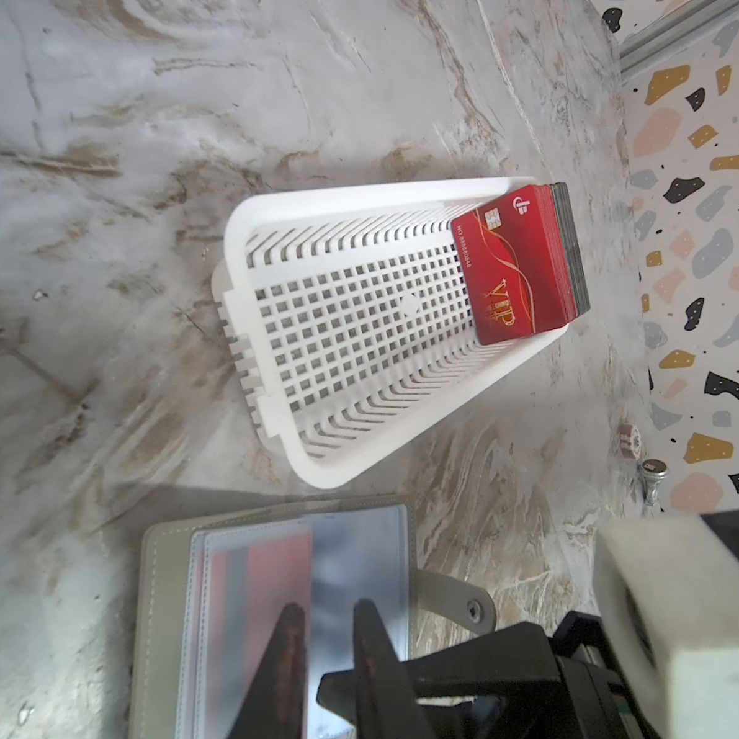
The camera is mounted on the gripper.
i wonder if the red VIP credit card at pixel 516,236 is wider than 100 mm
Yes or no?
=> no
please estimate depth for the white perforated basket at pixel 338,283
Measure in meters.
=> roughly 0.221 m
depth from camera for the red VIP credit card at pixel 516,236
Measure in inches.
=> roughly 10.7 in
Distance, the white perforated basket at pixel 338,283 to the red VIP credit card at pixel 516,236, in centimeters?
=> roughly 13.5 cm
